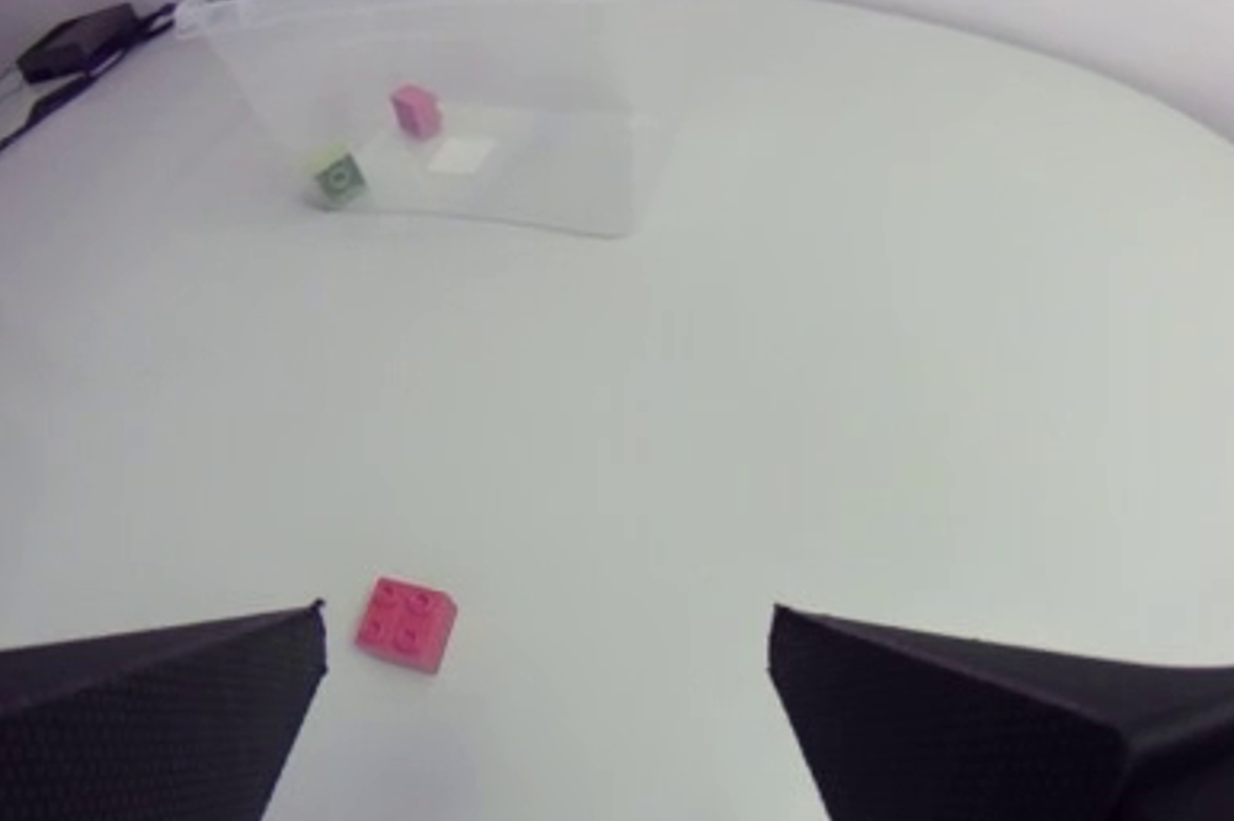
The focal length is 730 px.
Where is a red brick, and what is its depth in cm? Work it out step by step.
Location: (410, 627)
Edges: (363, 611), (449, 637)
Size in the image = sqrt((449 - 363)^2 + (637 - 611)^2) = 90 px
True size ≈ 3.7 cm
Distance from the camera = focal length * true size / size in the image = 730 * 3.7 / 90 = 30.0 cm
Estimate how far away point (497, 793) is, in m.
0.258
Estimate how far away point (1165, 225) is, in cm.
36.1
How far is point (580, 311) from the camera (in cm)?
38.2
